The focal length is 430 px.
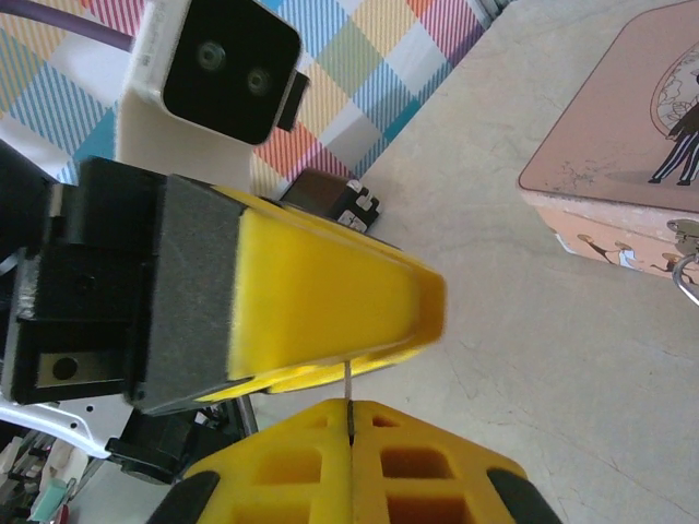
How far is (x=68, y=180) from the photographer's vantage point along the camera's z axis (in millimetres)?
613

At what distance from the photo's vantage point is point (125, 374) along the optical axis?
12.3cm

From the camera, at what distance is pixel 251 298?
0.08 m

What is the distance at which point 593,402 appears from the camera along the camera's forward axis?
0.28 meters

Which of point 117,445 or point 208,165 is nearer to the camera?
point 208,165

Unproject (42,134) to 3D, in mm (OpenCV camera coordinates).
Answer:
(-415, -177, 583)

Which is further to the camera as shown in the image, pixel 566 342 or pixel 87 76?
pixel 87 76

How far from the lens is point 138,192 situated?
11.9 cm

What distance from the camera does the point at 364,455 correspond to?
6.7 centimetres

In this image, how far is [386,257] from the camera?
0.09 m

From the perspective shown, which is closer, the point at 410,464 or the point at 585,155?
the point at 410,464

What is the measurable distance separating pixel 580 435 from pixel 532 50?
49.6cm

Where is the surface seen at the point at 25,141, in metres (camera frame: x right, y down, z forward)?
(-0.434, -0.166, 0.579)

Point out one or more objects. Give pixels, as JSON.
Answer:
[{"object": "key", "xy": [347, 382]}]

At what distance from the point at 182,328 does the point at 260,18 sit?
0.329 feet

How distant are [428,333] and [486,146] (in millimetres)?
482

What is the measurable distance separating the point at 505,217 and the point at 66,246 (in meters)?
0.40

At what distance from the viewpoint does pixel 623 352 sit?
0.29 m
